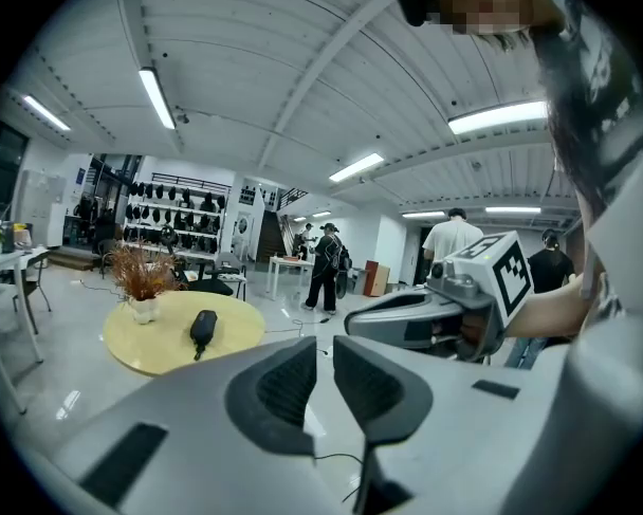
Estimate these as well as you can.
Which is closer to where the photo was taken from, the surface at (312,131) or the surface at (410,200)? Answer: the surface at (312,131)
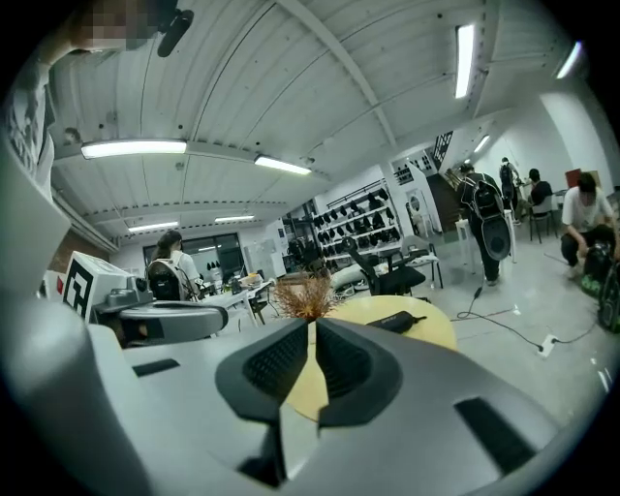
Which is closer to where the photo was taken from, the surface at (214,276) or the surface at (399,220)? Answer: the surface at (399,220)
